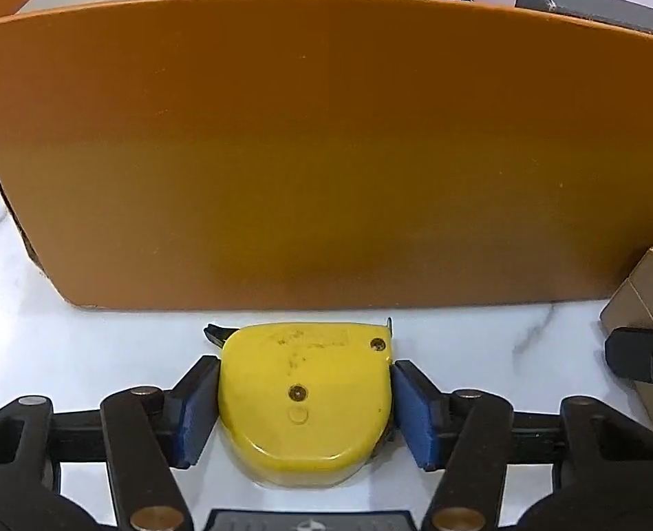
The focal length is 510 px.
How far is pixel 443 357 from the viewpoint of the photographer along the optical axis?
176mm

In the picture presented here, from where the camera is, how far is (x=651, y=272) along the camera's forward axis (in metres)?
0.152

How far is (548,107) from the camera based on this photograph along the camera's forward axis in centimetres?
11.8

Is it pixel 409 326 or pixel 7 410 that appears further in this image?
pixel 409 326

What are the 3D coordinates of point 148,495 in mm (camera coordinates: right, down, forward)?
(-25, 34, 66)

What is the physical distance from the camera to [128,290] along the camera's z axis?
0.550 ft

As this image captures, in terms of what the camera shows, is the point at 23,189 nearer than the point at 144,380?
Yes

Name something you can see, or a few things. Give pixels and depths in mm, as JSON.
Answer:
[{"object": "yellow tape measure", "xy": [299, 394], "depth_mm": 137}, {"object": "orange box", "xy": [342, 145], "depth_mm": 124}]

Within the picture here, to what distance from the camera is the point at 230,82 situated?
0.356ft

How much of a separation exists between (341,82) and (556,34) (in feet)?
0.170

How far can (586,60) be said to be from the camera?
0.350ft

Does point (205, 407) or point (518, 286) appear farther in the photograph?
point (518, 286)

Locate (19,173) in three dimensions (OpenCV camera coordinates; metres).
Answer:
(-0.085, -0.025, 0.123)

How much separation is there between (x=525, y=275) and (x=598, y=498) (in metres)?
0.122

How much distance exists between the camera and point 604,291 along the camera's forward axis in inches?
7.44

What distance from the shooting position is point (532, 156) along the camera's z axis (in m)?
0.130

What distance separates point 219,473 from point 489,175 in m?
0.117

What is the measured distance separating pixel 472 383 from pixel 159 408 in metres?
0.109
